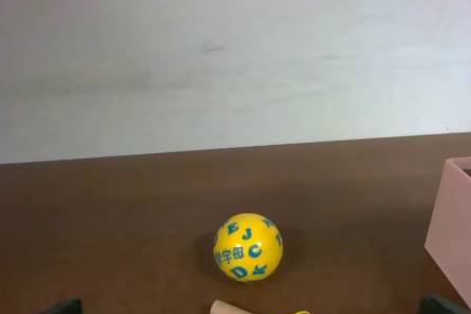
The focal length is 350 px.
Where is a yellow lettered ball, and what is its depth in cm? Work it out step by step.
Location: (247, 243)
Edge pixels: (247, 213), (247, 281)
Size in the image = 281 − 213 = 68 px
Physical size ≈ 6.2 cm
Distance = focal length × physical size ÷ size in the image = 350 × 6.2 ÷ 68 = 31.9 cm
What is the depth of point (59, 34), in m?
0.528
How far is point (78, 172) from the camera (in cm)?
57.3
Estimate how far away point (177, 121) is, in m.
0.604
